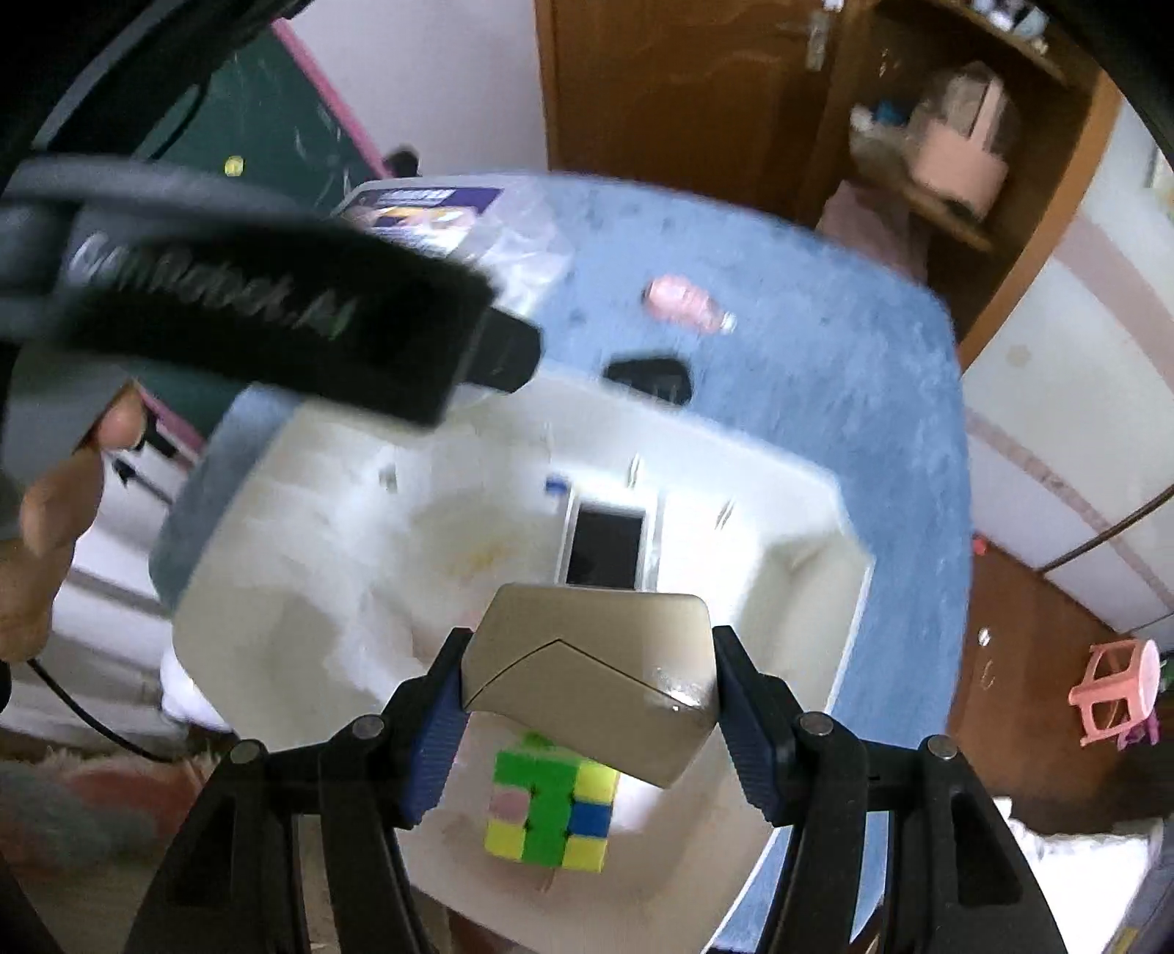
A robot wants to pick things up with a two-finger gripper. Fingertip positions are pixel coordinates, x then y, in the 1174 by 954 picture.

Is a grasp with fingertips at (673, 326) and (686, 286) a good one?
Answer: Yes

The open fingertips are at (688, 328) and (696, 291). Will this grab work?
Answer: Yes

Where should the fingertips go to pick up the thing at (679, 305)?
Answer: [[670, 335], [693, 281]]

